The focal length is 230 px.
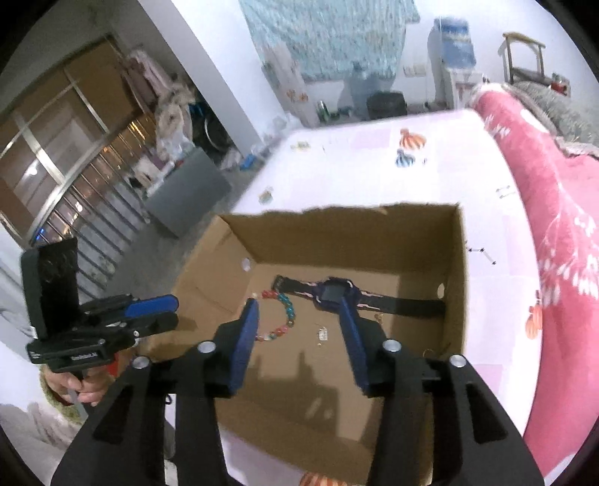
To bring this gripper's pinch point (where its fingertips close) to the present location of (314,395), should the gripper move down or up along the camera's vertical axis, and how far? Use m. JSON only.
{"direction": "down", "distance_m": 0.129}

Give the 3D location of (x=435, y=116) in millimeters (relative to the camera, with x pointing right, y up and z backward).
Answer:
(338, 320, -419)

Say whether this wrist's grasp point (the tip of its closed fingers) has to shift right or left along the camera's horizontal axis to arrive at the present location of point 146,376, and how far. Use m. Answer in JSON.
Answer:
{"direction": "left", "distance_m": 0.049}

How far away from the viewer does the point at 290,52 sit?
4.443 feet

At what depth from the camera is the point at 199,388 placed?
55 millimetres

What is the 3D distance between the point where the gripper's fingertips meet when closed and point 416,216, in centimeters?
14.0

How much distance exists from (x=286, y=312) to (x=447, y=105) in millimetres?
1897

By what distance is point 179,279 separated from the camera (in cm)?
25.9

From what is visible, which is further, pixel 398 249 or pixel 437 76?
pixel 437 76

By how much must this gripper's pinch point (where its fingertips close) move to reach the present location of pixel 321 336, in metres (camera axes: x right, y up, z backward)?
(0.028, -0.070, -0.132)

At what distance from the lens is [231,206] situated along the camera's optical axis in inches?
58.29

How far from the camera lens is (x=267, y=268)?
36.5cm

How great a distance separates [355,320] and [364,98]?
6.084ft

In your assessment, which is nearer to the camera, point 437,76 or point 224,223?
point 224,223

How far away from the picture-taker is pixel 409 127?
17.40 inches

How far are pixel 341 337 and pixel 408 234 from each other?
13.8cm

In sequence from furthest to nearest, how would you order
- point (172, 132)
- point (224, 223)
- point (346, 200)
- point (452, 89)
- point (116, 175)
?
point (116, 175)
point (172, 132)
point (452, 89)
point (346, 200)
point (224, 223)

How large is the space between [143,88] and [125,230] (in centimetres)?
147.1

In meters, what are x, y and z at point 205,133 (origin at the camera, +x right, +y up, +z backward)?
(-0.802, 1.003, -1.735)

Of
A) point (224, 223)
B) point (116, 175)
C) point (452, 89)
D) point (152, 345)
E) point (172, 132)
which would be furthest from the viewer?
point (116, 175)

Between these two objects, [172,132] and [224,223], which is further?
[172,132]

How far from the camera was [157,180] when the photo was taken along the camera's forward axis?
132.9cm

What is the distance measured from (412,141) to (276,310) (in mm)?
427

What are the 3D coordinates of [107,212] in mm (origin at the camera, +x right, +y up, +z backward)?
(-1947, 367, -1758)

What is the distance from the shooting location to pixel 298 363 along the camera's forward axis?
9.86 inches

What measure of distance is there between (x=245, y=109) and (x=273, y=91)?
0.426m

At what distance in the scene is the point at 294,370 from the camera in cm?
24.7
